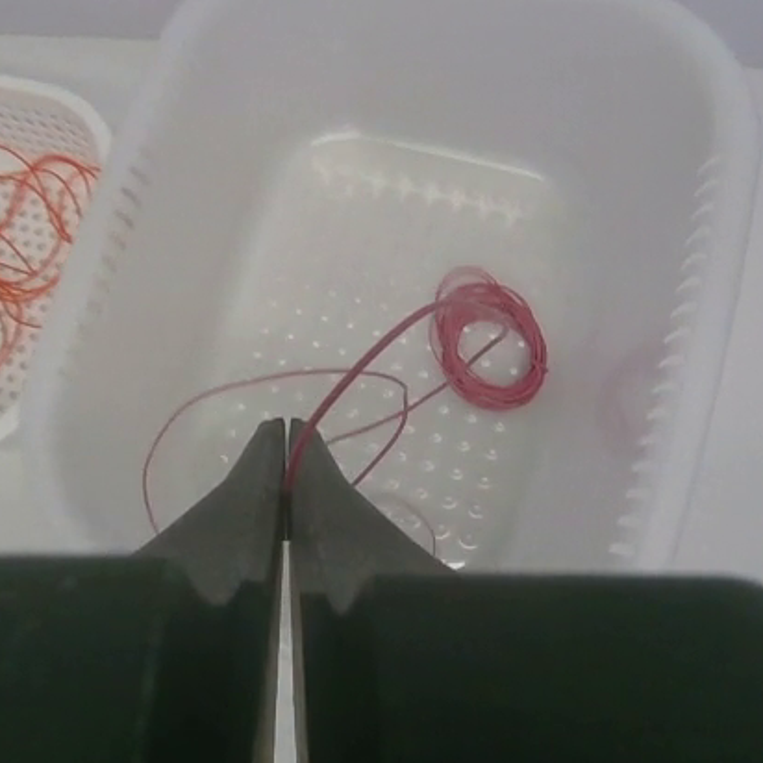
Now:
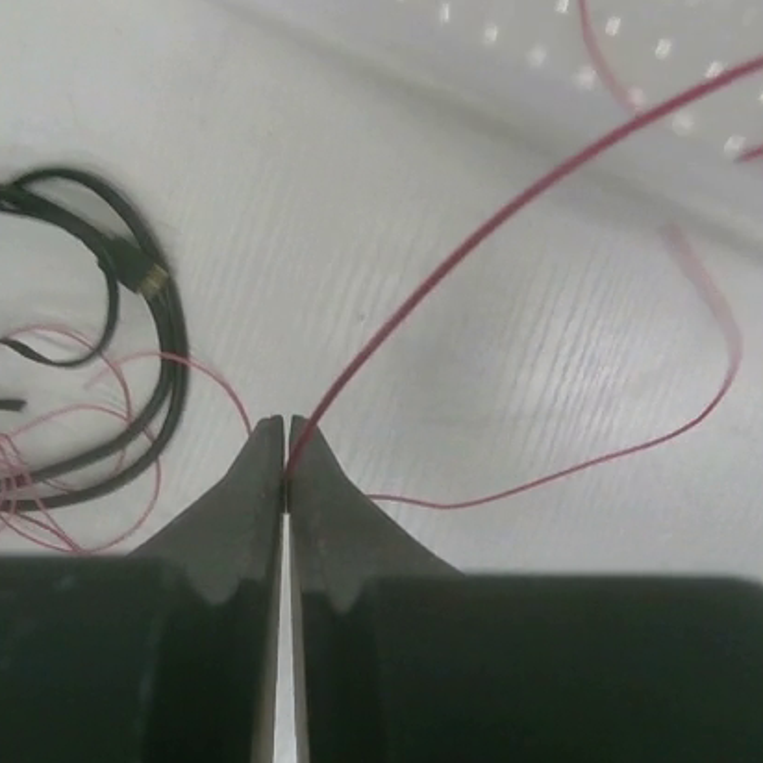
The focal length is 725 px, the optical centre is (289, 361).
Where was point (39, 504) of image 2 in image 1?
out of view
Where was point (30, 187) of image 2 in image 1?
hidden
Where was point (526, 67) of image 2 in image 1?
hidden
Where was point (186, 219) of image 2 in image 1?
hidden
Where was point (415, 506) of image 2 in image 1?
out of view
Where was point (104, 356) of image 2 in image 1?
hidden
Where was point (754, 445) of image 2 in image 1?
hidden
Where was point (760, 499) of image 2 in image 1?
out of view
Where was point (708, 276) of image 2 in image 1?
hidden
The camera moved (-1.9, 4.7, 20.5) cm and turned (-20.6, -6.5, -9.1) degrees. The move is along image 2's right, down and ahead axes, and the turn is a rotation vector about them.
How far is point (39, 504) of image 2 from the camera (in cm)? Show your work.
Same point in image 1: out of view, so can't triangulate
Depth by eye ≈ 30.5 cm
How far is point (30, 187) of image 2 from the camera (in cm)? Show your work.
Same point in image 1: hidden, so can't triangulate
Depth by eye ≈ 29.9 cm
